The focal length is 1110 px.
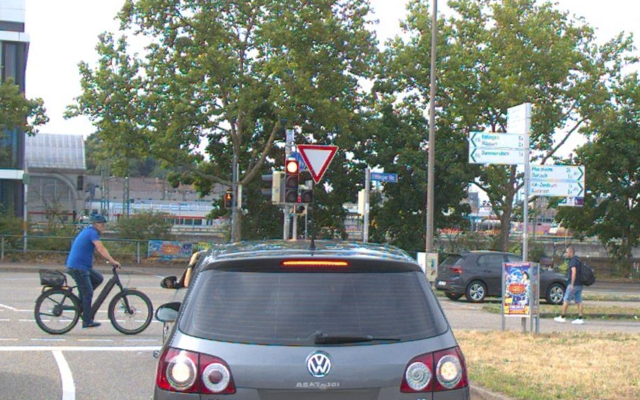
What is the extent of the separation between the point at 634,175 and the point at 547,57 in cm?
839

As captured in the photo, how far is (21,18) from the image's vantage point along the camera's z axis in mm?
75261

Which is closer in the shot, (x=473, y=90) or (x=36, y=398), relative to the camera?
(x=36, y=398)

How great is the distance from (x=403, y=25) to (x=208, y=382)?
4035 centimetres

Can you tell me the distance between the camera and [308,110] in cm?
4739

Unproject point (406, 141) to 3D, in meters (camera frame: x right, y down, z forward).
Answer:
(3.72, -2.39, 47.96)

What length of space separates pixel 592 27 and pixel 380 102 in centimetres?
981

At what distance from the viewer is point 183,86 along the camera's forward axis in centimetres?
4430

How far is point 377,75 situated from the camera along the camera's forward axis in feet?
146

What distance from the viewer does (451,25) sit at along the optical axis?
46.5 metres

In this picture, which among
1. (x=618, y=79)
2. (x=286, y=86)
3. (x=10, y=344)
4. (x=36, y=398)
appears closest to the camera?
(x=36, y=398)

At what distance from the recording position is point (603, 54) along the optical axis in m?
48.9

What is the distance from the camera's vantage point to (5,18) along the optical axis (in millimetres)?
75010

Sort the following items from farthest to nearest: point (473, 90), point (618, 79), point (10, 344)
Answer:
point (618, 79) > point (473, 90) > point (10, 344)

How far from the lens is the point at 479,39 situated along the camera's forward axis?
46.4 m

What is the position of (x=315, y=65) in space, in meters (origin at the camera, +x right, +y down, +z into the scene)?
(-0.15, -4.80, 42.44)

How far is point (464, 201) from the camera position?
49.2m

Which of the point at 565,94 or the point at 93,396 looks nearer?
the point at 93,396

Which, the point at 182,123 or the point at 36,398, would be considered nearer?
the point at 36,398

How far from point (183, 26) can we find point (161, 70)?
2.20m

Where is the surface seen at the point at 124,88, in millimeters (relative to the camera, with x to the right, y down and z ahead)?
(-7418, -4036, 43533)

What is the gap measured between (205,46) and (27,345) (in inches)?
1092

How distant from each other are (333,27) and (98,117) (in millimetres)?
9734
